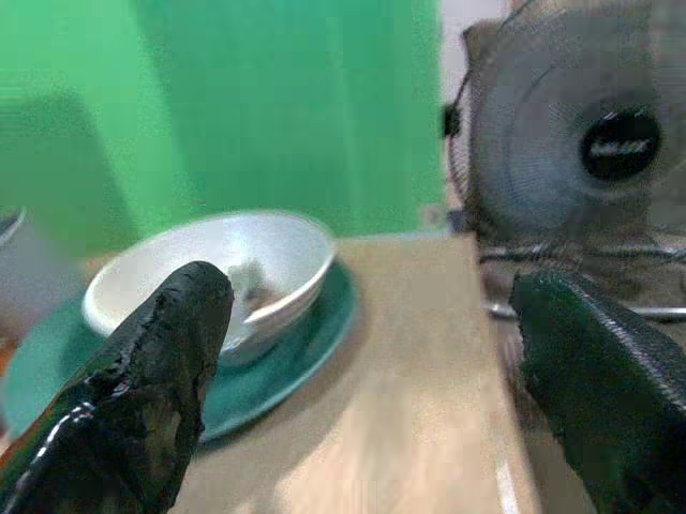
### What is the distance between the camera and the bowl near (161,262) (mm)? Just the number.
322

### The point at (583,413) — depth (mm)? Just the number.
74

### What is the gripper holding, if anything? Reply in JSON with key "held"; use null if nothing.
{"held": null}

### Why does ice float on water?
Ice floats because it is less dense than liquid water.

### How distant is the standing fan near (599,138) from the bowl near (161,262) (mm)? Just the number.
576

### I'd like the distance from the camera to the standing fan near (599,138). (in mm) Just the number.
590

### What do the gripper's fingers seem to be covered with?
They seem to be covered with shiny black plastic or tape.

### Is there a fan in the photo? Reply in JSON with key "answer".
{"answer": "yes"}

